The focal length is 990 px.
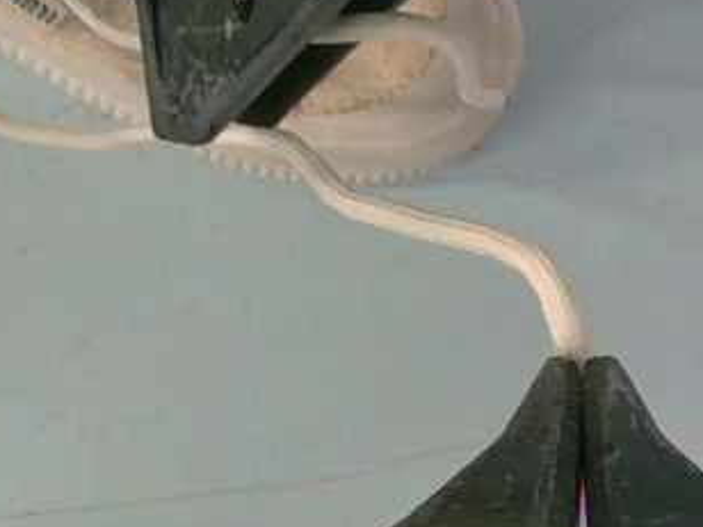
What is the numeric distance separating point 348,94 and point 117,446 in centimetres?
14.0

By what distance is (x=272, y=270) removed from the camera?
13.86 inches

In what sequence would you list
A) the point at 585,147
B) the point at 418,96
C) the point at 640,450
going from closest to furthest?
the point at 640,450
the point at 418,96
the point at 585,147

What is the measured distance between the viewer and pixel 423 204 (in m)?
0.359

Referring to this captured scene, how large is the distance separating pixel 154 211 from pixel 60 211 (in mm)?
27

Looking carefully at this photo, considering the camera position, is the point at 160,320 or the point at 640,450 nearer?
the point at 640,450

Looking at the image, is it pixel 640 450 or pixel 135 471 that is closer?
pixel 640 450

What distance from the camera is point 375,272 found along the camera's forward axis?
0.358m

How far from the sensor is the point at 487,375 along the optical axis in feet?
1.206

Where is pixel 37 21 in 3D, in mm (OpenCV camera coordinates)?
(-80, -64, 284)

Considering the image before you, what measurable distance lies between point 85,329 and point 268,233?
0.065 metres

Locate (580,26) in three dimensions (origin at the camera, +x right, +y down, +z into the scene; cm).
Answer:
(8.7, -9.0, 36.4)

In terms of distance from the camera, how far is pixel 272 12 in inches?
7.68

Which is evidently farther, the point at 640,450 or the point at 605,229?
the point at 605,229

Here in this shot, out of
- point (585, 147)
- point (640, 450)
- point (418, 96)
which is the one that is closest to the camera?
point (640, 450)

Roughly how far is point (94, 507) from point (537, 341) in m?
0.161

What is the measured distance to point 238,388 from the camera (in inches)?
13.91

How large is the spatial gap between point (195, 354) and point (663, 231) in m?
0.180

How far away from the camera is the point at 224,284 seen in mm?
350

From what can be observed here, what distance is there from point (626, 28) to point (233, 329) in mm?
183

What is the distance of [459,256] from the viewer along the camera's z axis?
362mm

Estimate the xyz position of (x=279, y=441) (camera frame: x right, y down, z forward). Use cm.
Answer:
(-2.3, 6.2, 35.7)

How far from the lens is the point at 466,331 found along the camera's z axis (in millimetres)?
365
